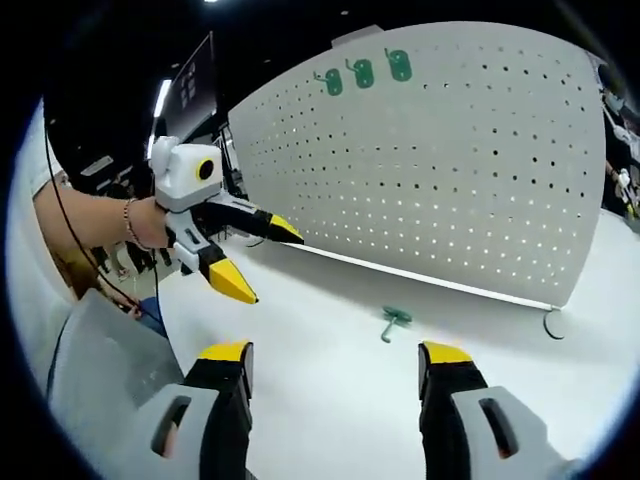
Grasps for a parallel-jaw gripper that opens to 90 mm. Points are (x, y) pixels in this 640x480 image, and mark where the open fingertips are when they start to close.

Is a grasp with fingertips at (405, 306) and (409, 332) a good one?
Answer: Yes

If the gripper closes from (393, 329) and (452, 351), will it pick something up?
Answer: No

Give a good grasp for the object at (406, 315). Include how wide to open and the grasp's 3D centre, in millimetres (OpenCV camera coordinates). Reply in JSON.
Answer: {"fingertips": [[368, 309], [423, 329]], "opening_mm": 84, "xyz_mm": [82, 98, 260]}

